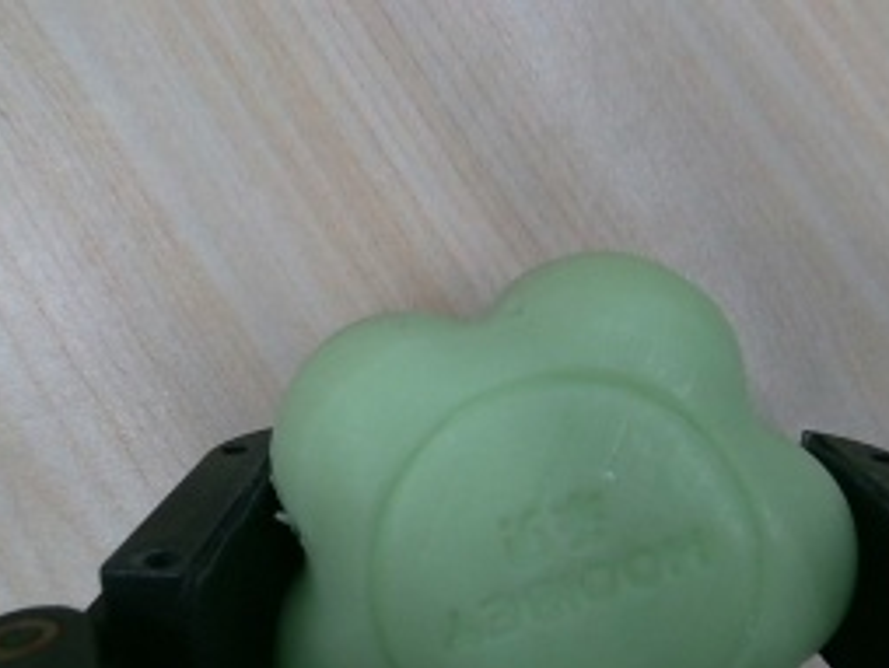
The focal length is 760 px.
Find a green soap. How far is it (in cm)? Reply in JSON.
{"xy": [579, 536], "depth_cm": 6.7}
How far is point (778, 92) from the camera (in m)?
0.115
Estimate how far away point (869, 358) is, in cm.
11.7
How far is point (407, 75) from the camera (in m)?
0.112
